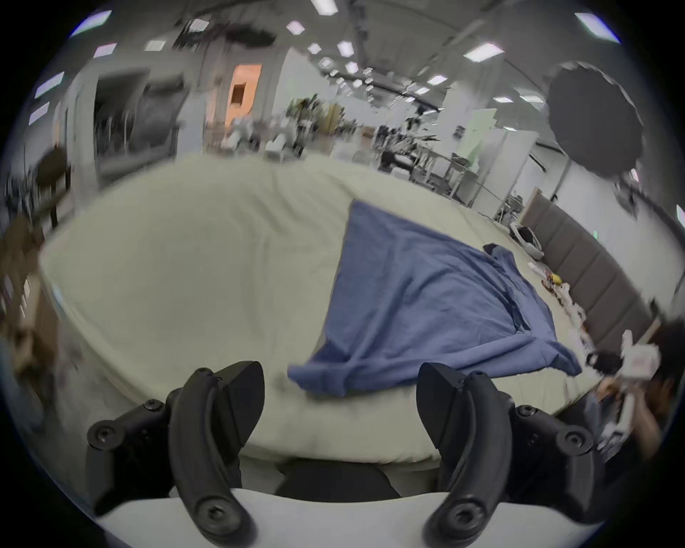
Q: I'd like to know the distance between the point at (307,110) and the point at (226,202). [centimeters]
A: 642.3 centimeters
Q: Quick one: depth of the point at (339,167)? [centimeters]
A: 83.8 centimeters
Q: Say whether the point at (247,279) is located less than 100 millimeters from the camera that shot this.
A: No
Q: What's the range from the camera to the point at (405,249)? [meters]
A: 0.405 meters
